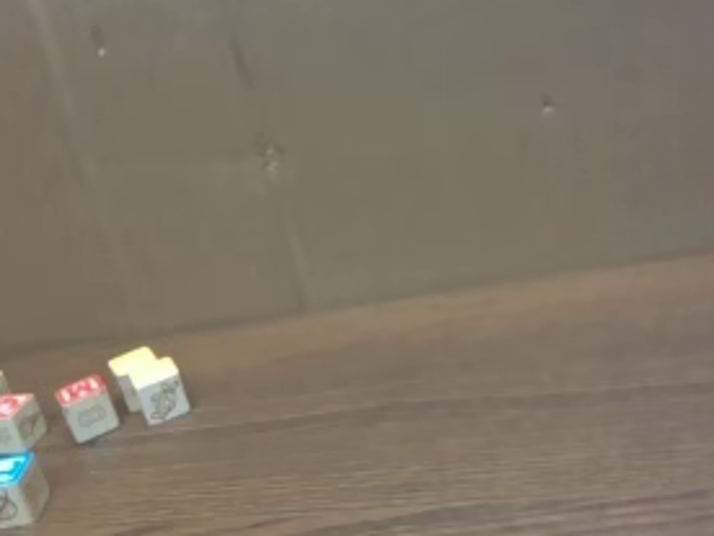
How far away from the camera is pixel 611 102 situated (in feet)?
1.88

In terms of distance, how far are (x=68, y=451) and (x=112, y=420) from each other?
3.5cm

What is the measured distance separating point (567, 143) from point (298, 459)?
282mm

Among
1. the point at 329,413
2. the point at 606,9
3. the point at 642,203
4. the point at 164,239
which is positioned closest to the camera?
the point at 329,413

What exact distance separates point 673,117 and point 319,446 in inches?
12.25

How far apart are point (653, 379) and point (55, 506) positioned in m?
0.34

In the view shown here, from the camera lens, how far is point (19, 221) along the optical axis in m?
0.66

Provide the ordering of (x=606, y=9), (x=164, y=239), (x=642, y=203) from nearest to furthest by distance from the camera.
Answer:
(x=606, y=9), (x=642, y=203), (x=164, y=239)

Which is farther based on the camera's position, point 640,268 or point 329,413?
point 640,268

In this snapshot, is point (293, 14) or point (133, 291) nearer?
point (293, 14)

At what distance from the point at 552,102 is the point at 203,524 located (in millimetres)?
351

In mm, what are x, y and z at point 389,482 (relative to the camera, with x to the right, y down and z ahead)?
(16, 110, 427)

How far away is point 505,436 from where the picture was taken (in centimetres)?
44.8

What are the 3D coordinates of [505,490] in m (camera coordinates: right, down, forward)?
(0.070, 0.107, 0.406)

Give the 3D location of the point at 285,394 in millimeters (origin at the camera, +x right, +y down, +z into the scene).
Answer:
(-47, 82, 538)

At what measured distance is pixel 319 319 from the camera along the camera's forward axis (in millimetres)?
638

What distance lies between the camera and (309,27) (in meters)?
0.58

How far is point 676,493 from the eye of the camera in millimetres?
382

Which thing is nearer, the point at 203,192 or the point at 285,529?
the point at 285,529

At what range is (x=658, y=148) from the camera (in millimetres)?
580

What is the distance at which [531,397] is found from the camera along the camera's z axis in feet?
1.57

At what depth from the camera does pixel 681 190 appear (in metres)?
0.59

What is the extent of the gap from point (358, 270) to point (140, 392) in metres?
0.20
